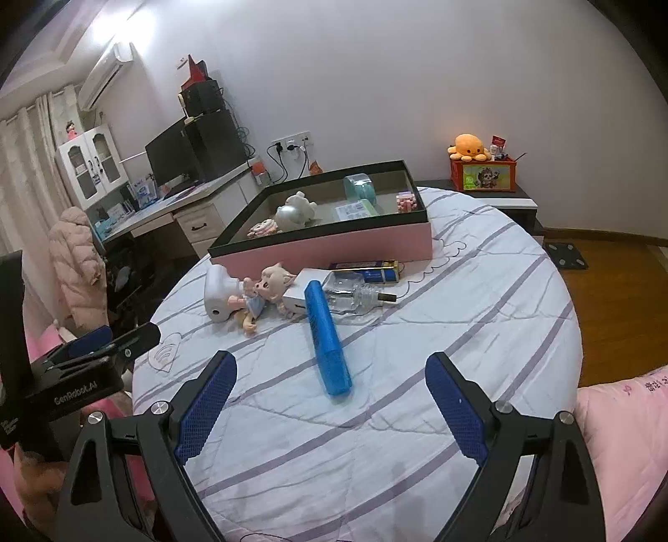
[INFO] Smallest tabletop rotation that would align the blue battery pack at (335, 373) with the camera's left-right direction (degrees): 80
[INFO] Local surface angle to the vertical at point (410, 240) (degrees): 3
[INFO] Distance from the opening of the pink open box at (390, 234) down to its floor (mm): 50
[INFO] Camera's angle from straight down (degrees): 56
